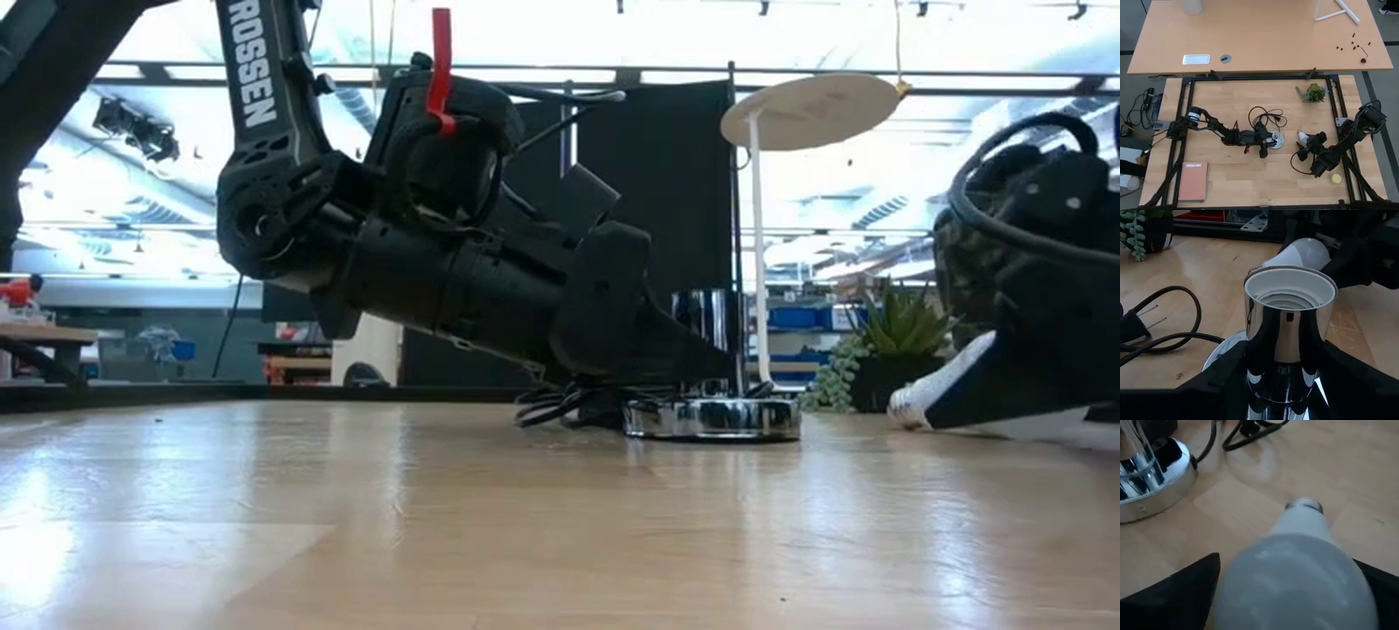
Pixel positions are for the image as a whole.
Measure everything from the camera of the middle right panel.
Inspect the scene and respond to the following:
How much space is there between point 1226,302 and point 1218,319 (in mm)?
31

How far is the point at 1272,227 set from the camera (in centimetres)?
39.4

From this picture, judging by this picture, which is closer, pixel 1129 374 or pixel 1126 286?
pixel 1129 374

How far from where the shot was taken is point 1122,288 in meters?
0.222

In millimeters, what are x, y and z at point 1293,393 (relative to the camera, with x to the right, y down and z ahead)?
(16, 38, 89)

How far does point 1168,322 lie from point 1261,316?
0.128m

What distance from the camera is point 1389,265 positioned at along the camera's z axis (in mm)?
179

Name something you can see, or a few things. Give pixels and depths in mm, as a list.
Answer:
- chrome socket (1289, 321): 71 mm

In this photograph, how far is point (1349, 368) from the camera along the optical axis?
0.071m

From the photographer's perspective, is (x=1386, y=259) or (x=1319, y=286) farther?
(x=1386, y=259)

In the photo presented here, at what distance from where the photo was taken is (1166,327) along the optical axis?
16.7cm

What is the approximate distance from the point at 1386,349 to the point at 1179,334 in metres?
0.166

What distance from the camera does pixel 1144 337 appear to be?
156 millimetres

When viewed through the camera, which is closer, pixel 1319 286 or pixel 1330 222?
pixel 1319 286

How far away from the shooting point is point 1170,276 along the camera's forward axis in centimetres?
25.2

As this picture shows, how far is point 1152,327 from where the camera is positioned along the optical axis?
166 millimetres

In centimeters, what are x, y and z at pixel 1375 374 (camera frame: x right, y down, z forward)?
(4.2, 2.1, 6.6)

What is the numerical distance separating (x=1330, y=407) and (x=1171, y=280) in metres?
0.230
